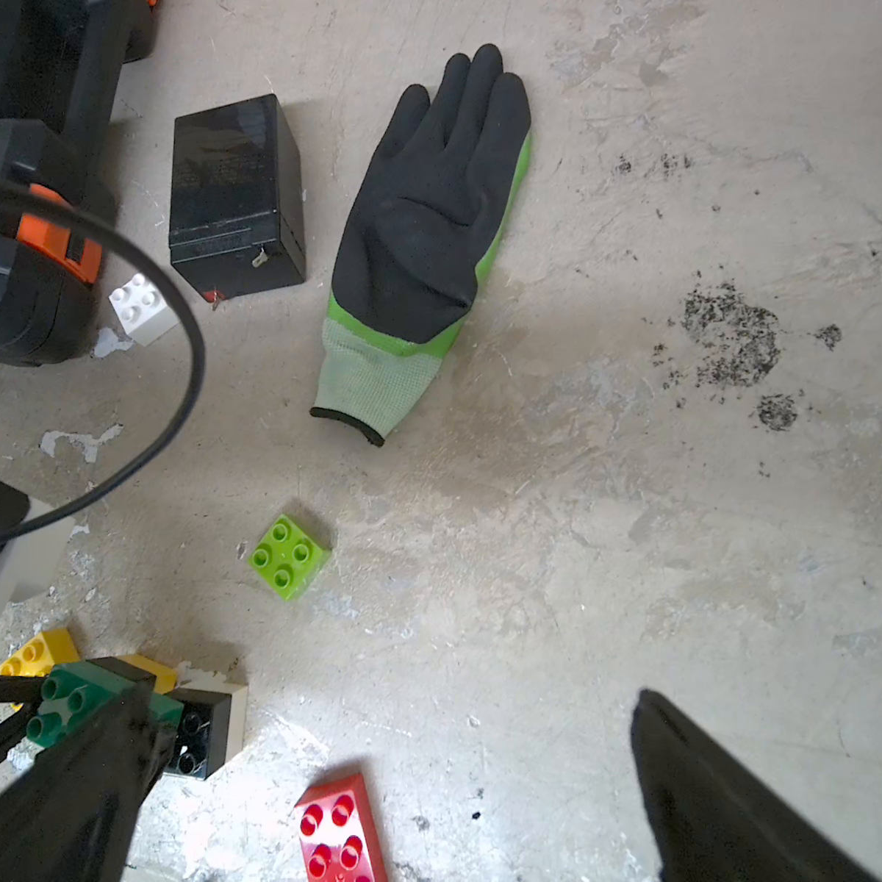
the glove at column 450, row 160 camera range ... 0.304 meters
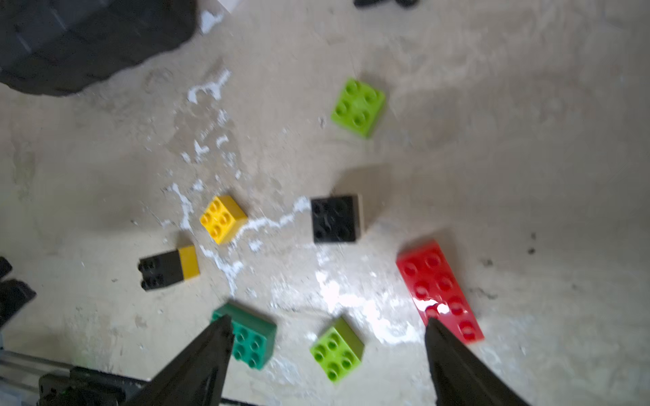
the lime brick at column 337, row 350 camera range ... 0.183 meters
